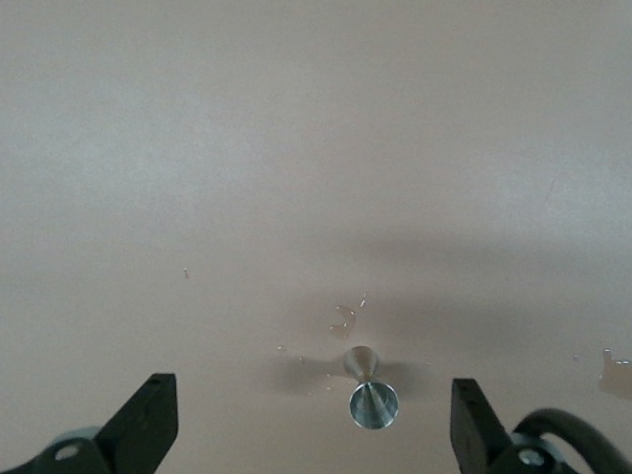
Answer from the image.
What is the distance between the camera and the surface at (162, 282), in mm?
555 mm.
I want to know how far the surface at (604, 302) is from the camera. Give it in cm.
57 cm.
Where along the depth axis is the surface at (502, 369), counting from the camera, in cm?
57 cm.
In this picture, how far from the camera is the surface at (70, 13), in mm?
528 mm.
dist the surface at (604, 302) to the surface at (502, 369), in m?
0.16 m.
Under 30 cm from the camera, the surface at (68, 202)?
Nope.
